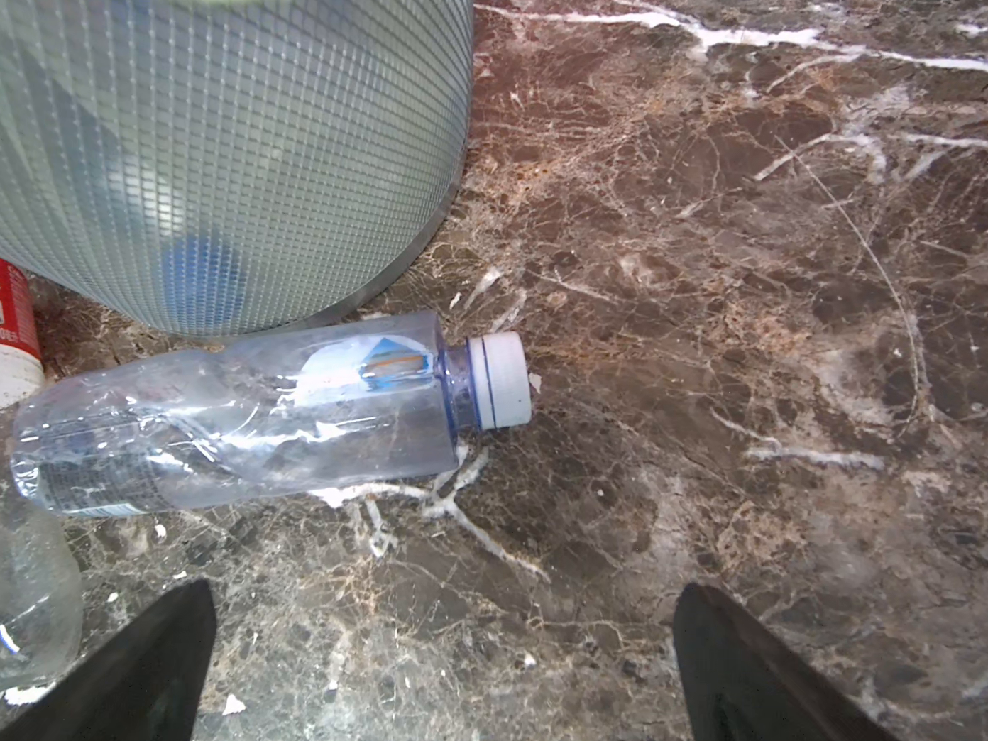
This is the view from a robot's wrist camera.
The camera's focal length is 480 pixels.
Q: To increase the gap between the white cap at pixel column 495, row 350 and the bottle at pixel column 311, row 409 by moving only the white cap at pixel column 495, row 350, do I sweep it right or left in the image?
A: right
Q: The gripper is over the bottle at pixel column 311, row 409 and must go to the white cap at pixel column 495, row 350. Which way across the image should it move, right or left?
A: right
